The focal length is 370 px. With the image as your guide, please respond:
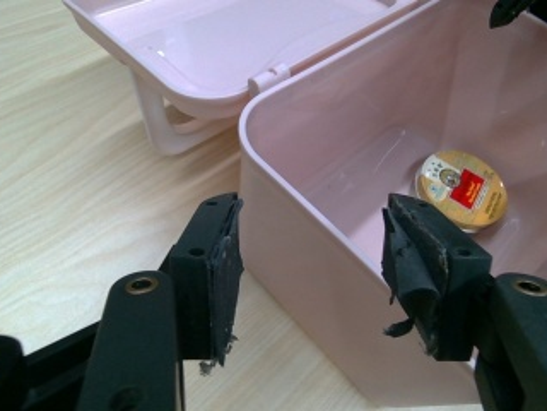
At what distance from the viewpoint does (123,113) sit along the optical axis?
31.2 centimetres

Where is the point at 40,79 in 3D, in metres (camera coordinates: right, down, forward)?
(-0.200, -0.108, 0.320)

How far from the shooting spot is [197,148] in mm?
304

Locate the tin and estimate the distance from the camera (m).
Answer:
(460,189), 0.281 m

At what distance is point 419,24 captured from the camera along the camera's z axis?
23.3cm

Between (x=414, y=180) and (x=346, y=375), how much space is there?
16.7cm

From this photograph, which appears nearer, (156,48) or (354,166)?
(156,48)

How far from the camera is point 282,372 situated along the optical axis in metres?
0.227

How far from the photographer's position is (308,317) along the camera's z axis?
0.700 ft

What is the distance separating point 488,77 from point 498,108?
2.5cm

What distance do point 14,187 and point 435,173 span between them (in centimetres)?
31.2

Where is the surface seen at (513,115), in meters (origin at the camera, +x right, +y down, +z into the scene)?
(0.177, -0.066, 0.267)

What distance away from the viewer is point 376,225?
285 mm

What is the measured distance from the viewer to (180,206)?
10.84 inches

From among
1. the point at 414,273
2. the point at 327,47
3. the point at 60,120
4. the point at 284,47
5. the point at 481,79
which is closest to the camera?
the point at 414,273

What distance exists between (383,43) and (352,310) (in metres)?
0.153

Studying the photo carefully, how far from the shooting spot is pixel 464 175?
28.9 cm

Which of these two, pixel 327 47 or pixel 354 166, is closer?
pixel 327 47
